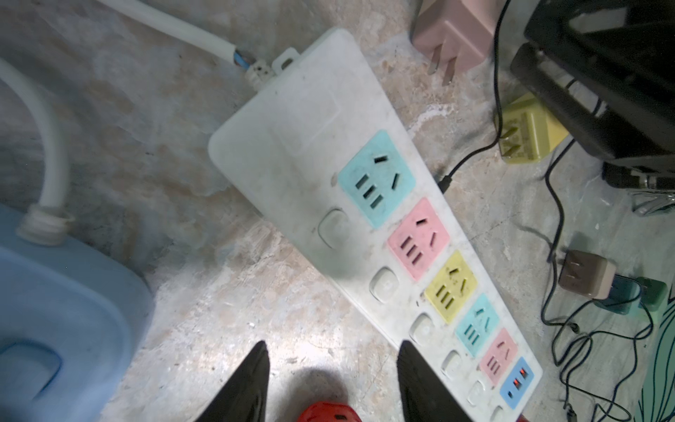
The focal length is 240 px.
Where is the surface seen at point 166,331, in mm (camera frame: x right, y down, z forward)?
(-82, 53, 116)

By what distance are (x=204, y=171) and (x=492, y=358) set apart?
22.9 cm

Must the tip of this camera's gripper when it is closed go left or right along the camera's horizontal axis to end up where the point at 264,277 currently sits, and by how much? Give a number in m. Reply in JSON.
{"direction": "left", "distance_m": 0.038}

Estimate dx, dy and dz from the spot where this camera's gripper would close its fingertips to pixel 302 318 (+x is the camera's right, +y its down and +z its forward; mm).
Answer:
(-19, 8, 49)

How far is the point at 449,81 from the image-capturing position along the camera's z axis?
5.99 inches

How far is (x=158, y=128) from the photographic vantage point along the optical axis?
10.5 cm

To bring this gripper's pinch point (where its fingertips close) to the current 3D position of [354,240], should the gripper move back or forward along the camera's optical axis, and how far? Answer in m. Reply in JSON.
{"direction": "forward", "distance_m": 0.023}

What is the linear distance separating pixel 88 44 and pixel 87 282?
0.283 feet

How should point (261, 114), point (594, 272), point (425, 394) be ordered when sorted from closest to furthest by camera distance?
point (425, 394) < point (261, 114) < point (594, 272)

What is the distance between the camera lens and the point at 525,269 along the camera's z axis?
23.0cm

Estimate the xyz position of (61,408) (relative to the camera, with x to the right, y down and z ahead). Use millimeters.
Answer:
(-95, 63, 82)

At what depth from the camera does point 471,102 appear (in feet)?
0.576

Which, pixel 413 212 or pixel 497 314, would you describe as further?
pixel 497 314

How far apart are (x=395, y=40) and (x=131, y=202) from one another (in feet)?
0.542

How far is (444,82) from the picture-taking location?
157 mm

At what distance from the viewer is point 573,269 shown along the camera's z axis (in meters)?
0.245

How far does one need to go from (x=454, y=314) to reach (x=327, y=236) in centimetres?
10.7

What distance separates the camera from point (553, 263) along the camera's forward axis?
0.805 ft

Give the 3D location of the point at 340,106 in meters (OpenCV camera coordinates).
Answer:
(0.003, -0.046, 0.106)

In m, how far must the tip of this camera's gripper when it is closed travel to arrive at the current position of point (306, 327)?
0.055

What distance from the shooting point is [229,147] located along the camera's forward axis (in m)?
0.091

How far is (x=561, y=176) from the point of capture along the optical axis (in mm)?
231

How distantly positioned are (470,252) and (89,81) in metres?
0.209

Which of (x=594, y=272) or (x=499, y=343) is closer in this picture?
(x=499, y=343)

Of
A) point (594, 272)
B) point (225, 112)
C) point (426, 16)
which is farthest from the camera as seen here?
point (594, 272)

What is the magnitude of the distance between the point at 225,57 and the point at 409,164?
9.8 centimetres

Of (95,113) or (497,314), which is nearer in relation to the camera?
(95,113)
